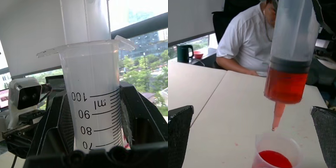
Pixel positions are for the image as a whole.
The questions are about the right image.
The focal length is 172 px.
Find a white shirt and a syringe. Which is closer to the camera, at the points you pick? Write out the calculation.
White shirt: pixel (246, 38), depth ≈ 97.6 cm
Syringe: pixel (290, 42), depth ≈ 14.3 cm
Depths: 14.3 < 97.6
Answer: syringe
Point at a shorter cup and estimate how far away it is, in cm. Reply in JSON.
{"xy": [277, 155], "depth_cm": 29.2}
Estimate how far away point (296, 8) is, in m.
0.124
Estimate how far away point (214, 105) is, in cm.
49.8
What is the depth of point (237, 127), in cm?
42.1
